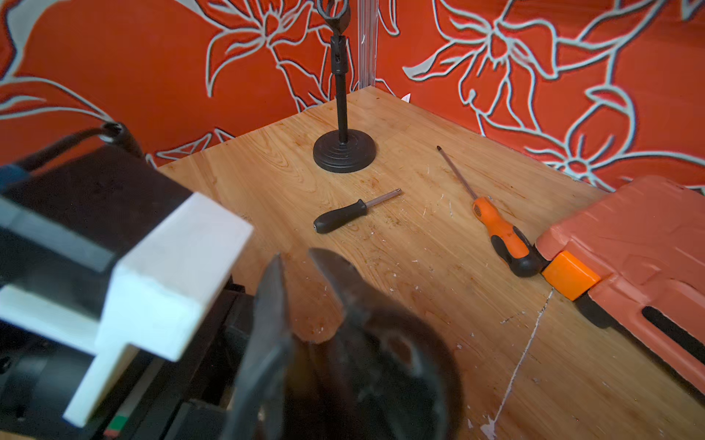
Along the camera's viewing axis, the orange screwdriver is 0.271 m out.
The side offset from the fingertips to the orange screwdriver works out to 0.183 m right.
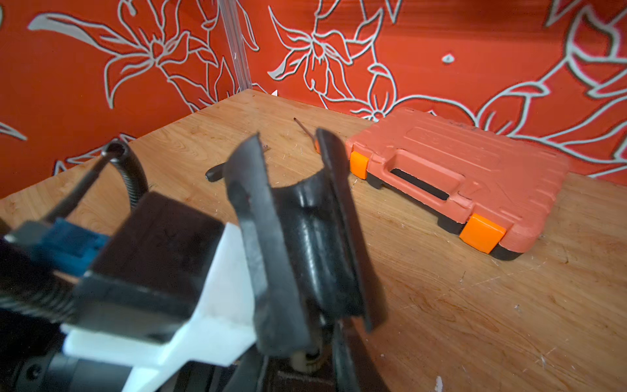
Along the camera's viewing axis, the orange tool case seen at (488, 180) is 0.289 m out.
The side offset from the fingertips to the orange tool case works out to 0.238 m right.
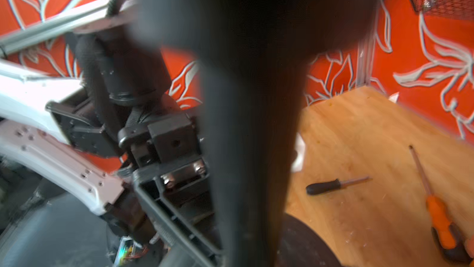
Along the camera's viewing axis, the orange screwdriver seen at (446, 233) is 0.320 m out.
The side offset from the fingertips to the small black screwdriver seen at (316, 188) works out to 0.146 m right.
